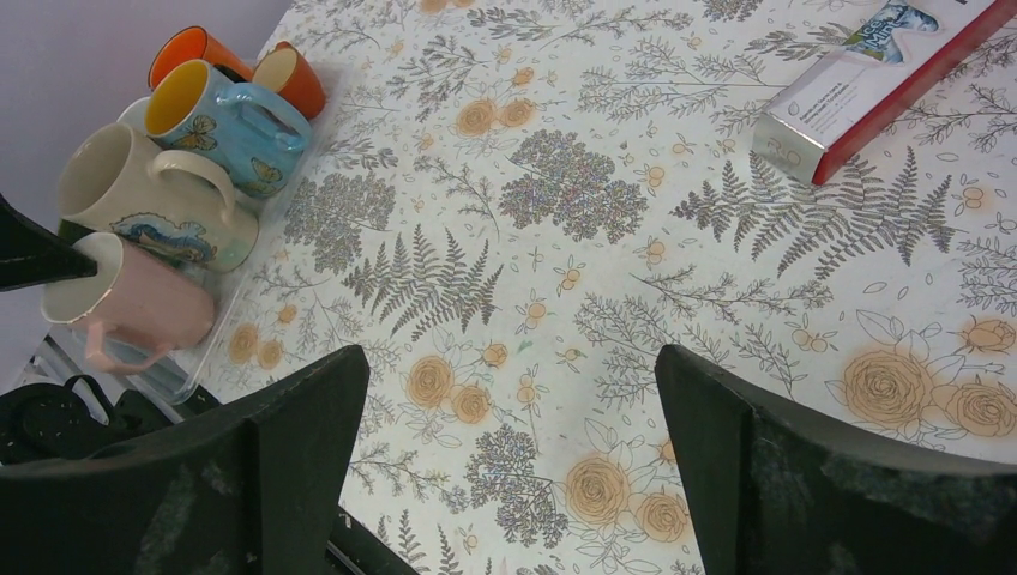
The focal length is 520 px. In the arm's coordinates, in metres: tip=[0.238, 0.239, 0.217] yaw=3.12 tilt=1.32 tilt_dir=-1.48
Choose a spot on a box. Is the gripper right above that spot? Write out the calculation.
Box: at (866, 80)
Going straight down, the gripper lands at: (649, 446)
Offset right in the image ≈ 0.155 m
Offset up in the image ≈ 0.187 m
Image right, in the arm's axes = (cos(yaw), sin(yaw)) = (cos(3.12), sin(3.12)) = (-1.000, 0.022)
Image up, in the arm's axes = (-sin(yaw), cos(yaw)) = (-0.022, -1.000)
Move = offset right × image right + offset up × image up = 0.155 × (-1.000, 0.022) + 0.187 × (-0.022, -1.000) = (-0.159, -0.184) m
Target = tip + move = (0.238, 0.239) + (-0.159, -0.184) = (0.079, 0.055) m
Distance to move = √((-0.159)² + (-0.184)²) = 0.243 m
Lined up (within 0.02 m)? 0.243 ≥ 0.02, so no
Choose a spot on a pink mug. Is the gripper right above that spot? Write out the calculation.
Pink mug: at (139, 304)
Going straight down, the gripper lands at: (649, 446)
Offset right in the image ≈ -0.391 m
Offset up in the image ≈ 0.126 m
Image right, in the arm's axes = (cos(yaw), sin(yaw)) = (cos(3.12), sin(3.12)) = (-1.000, 0.022)
Image up, in the arm's axes = (-sin(yaw), cos(yaw)) = (-0.022, -1.000)
Move = offset right × image right + offset up × image up = -0.391 × (-1.000, 0.022) + 0.126 × (-0.022, -1.000) = (0.388, -0.135) m
Target = tip + move = (0.238, 0.239) + (0.388, -0.135) = (0.626, 0.104) m
Distance to move = √(0.388² + (-0.135)²) = 0.411 m
Lined up (within 0.02 m)? 0.411 ≥ 0.02, so no
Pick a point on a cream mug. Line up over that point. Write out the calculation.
Cream mug: at (136, 192)
Going straight down, the gripper lands at: (649, 446)
Offset right in the image ≈ -0.359 m
Offset up in the image ≈ 0.202 m
Image right, in the arm's axes = (cos(yaw), sin(yaw)) = (cos(3.12), sin(3.12)) = (-1.000, 0.022)
Image up, in the arm's axes = (-sin(yaw), cos(yaw)) = (-0.022, -1.000)
Move = offset right × image right + offset up × image up = -0.359 × (-1.000, 0.022) + 0.202 × (-0.022, -1.000) = (0.355, -0.210) m
Target = tip + move = (0.238, 0.239) + (0.355, -0.210) = (0.593, 0.029) m
Distance to move = √(0.355² + (-0.210)²) = 0.412 m
Lined up before the move (within 0.02 m)? 0.412 ≥ 0.02, so no
